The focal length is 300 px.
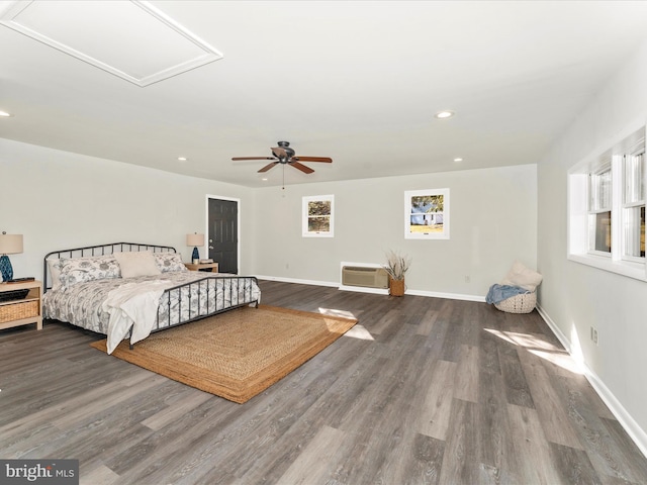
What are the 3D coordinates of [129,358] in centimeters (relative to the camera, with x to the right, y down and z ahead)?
(-198, 118, 309)

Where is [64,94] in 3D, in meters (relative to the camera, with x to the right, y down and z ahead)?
(-2.30, -1.31, 2.68)

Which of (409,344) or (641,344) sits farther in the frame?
(409,344)

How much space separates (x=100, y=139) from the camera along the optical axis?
13.2 ft

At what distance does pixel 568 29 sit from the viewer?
1802mm

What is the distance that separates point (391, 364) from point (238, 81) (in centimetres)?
291

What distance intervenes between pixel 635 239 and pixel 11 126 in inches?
250

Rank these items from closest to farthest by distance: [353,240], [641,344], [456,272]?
[641,344] < [456,272] < [353,240]

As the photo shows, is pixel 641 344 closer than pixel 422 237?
Yes

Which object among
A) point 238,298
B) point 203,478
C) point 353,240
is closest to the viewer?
point 203,478

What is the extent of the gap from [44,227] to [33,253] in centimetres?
39

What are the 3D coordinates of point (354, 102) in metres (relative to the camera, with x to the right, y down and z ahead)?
(0.29, -1.31, 2.82)

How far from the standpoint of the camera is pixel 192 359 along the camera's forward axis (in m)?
3.07

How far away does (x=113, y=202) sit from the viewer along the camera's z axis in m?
5.29

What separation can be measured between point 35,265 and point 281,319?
3.68 m

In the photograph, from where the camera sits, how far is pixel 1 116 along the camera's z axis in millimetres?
3254

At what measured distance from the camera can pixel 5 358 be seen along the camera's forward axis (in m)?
3.08

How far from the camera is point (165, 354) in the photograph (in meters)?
3.19

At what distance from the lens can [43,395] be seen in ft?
7.86

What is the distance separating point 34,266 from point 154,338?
2454 mm

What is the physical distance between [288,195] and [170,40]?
19.2ft

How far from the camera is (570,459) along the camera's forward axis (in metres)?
1.74
